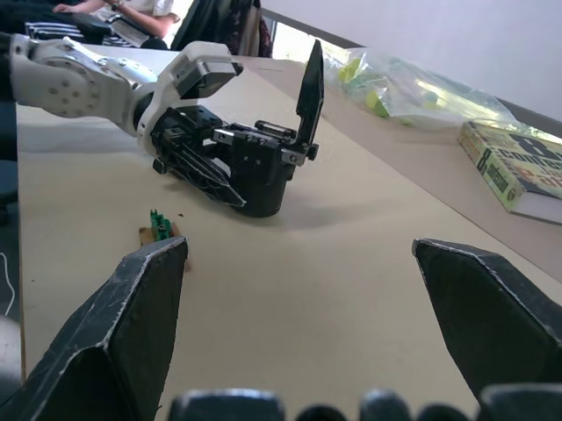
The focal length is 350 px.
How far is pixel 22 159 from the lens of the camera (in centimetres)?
30.0

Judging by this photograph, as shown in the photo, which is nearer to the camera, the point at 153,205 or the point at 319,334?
the point at 319,334

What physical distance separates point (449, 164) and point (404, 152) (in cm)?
6.3

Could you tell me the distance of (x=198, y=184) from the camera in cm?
28.1

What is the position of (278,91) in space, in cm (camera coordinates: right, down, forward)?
(-0.4, -20.4, 59.2)

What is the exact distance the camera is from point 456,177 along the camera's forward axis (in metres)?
0.426

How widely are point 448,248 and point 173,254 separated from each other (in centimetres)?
7.1

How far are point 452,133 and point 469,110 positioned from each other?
5.9 cm

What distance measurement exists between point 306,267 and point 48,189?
0.212 m

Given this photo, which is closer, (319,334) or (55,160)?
(319,334)

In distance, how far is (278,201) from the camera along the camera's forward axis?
0.928ft

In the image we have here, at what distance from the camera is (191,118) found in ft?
0.945

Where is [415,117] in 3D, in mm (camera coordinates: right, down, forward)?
(211, -146, 536)

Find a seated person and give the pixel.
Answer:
(132, 17)

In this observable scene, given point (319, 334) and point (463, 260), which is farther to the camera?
point (319, 334)

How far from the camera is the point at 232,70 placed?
0.270 metres

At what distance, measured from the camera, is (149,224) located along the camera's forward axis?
25.6cm

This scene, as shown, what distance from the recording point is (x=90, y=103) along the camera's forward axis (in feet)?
0.983
